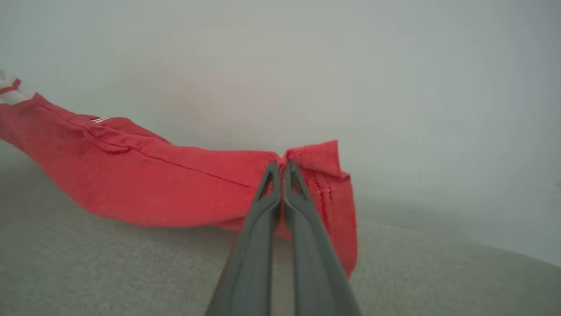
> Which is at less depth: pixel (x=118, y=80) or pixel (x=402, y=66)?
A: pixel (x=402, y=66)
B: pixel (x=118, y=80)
A
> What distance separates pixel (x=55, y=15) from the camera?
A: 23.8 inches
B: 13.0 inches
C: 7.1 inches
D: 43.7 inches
B
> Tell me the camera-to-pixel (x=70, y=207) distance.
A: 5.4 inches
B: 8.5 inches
B
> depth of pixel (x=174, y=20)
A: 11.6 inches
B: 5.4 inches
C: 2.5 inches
A
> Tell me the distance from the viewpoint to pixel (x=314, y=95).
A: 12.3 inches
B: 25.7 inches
A
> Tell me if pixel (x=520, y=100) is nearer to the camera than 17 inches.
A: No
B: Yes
B
